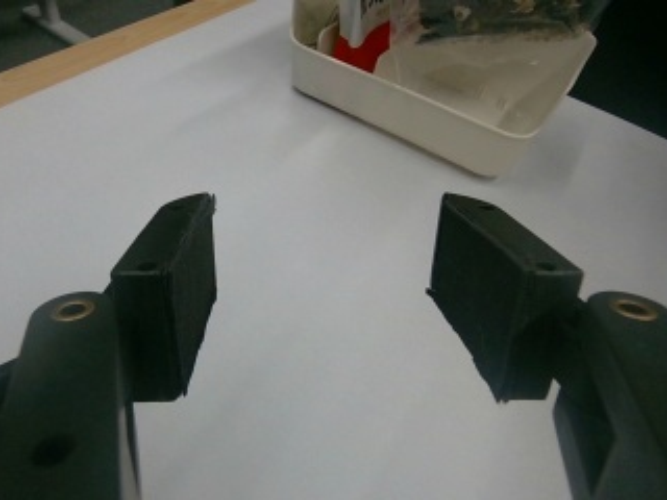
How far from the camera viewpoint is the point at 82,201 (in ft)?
0.975

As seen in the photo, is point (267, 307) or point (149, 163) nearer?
point (267, 307)

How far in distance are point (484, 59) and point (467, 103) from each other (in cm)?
4.3

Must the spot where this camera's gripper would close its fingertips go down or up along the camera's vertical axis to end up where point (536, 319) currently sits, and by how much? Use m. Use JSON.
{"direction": "down", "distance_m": 0.017}

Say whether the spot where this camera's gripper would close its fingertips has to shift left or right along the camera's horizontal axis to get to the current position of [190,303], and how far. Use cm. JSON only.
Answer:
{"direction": "left", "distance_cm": 2.4}

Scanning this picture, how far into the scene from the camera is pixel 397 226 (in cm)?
34.2

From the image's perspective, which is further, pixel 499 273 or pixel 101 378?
pixel 499 273

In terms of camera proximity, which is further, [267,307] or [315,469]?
[267,307]

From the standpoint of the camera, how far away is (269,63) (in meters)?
0.456

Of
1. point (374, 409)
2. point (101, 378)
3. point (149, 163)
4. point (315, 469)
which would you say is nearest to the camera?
point (101, 378)

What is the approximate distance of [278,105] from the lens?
1.349 feet

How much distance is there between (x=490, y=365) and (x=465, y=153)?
12.57 inches

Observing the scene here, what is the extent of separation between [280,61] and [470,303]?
42.7cm

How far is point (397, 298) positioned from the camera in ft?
0.980

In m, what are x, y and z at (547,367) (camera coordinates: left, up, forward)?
(-0.039, -0.022, 0.086)

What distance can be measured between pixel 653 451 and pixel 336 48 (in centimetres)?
40.0

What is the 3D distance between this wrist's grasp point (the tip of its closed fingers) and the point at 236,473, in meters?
0.158

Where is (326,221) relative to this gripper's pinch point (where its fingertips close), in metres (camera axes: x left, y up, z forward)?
(0.002, 0.016, 0.223)

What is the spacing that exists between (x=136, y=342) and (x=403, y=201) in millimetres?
301

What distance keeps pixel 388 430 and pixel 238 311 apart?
107mm

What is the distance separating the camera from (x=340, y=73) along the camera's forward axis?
386 millimetres

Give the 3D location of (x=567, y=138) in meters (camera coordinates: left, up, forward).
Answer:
(-0.232, 0.111, 0.469)

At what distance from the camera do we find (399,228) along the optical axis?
34.1 centimetres

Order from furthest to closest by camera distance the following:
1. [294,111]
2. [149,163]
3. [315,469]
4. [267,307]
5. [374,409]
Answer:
[294,111] → [149,163] → [267,307] → [374,409] → [315,469]

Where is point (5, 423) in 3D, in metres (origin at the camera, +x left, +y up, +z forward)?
(0.039, -0.021, 0.051)

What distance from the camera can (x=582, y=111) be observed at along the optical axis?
20.05 inches

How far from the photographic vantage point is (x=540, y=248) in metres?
0.088
